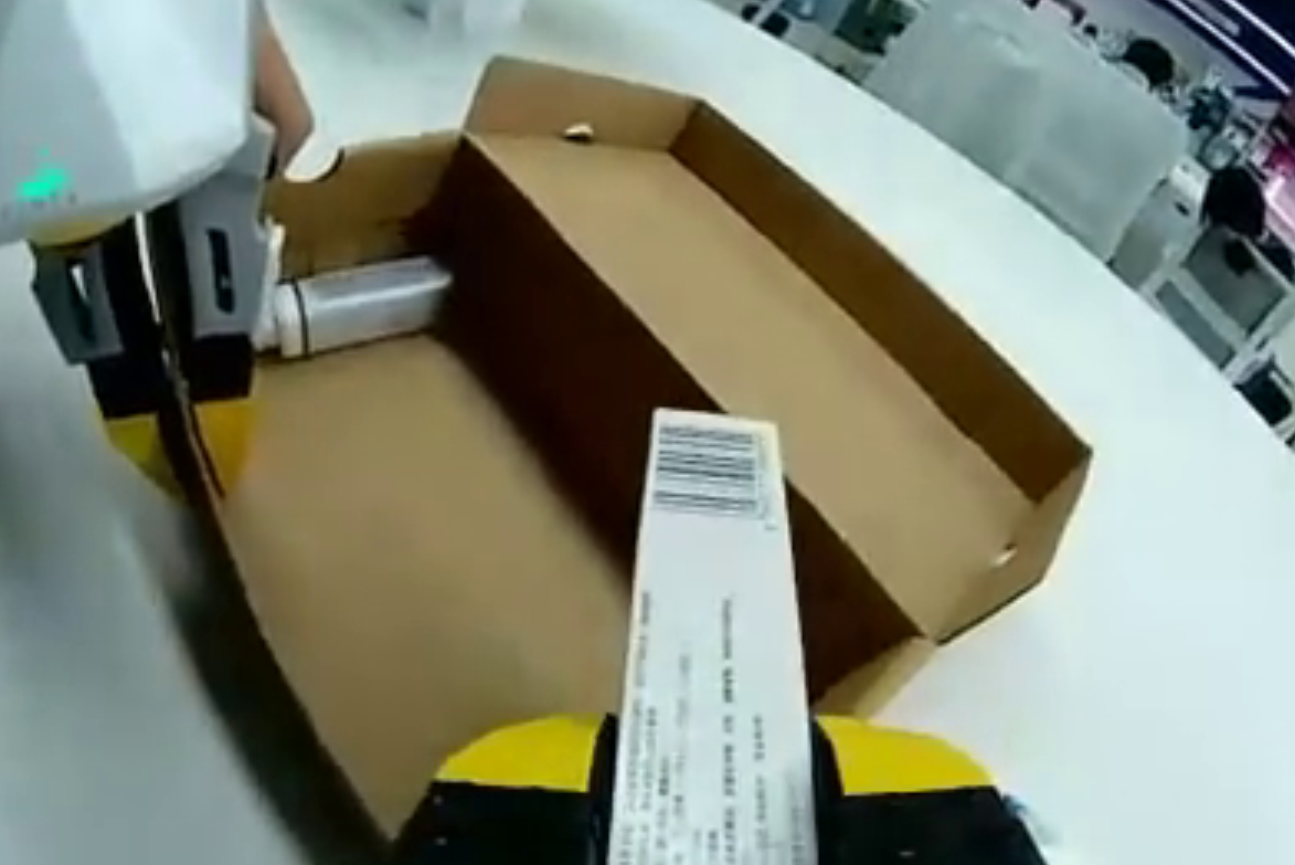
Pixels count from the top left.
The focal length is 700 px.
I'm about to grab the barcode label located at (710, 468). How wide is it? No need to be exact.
The breadth of the barcode label located at (710, 468) is about 2 cm.
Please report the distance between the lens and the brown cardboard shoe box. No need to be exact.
From the viewpoint of this photo, the brown cardboard shoe box is 27 cm away.
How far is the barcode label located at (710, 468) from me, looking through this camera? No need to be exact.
The depth of the barcode label located at (710, 468) is 14 cm.
